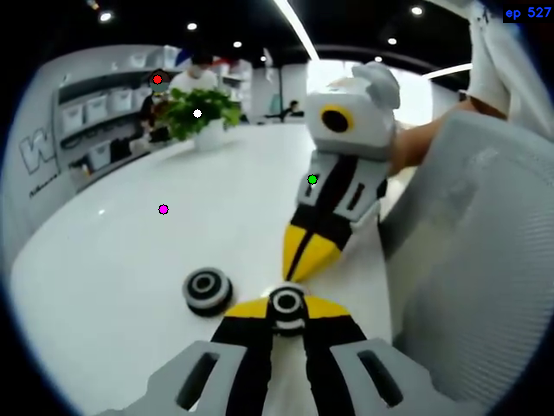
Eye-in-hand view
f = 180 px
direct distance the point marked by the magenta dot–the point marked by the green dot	274 mm
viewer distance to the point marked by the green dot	172 mm
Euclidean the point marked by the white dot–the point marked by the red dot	2160 mm
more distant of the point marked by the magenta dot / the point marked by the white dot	The point marked by the white dot
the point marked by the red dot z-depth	1521 mm
